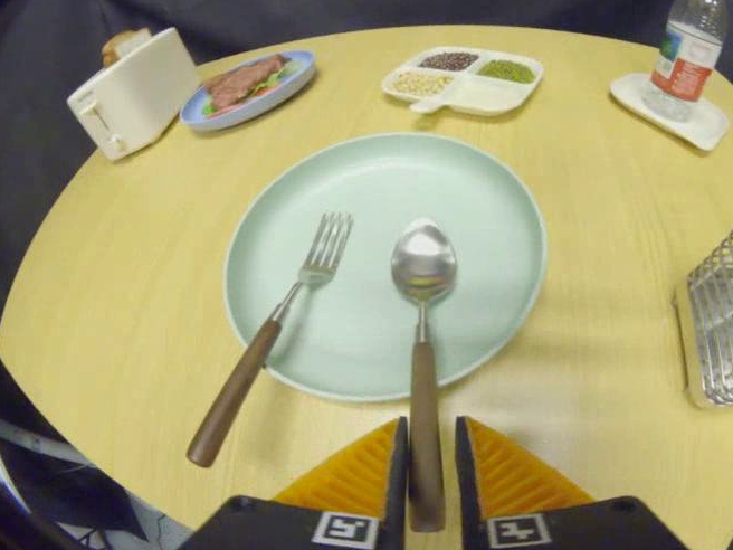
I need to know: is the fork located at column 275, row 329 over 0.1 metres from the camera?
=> yes
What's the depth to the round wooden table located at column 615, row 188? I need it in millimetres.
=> 228 millimetres
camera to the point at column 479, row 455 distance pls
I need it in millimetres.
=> 107 millimetres
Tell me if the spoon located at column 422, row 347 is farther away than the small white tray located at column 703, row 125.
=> no
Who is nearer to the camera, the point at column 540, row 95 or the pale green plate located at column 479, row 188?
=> the pale green plate located at column 479, row 188
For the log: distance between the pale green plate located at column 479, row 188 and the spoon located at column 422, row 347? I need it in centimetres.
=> 13.7 centimetres
